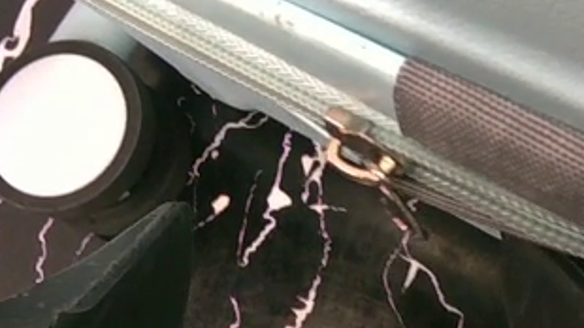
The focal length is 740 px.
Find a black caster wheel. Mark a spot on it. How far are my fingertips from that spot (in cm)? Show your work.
Where the fingertips would meet: at (343, 225), depth ≈ 14.9 cm
Black caster wheel: at (78, 144), depth ≈ 21.8 cm
Ahead = object depth − fingertip depth = 21.8 − 14.9 = 6.9 cm
Right of the fingertips ≈ -7.9 cm
Down from the fingertips ≈ -1.5 cm
Straight-line distance = √(ahead² + right² + down²) = √(6.9² + (-7.9)² + (-1.5)²) = 10.6 cm
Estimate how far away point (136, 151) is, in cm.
21.8
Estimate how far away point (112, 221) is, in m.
0.251
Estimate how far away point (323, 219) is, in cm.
24.2
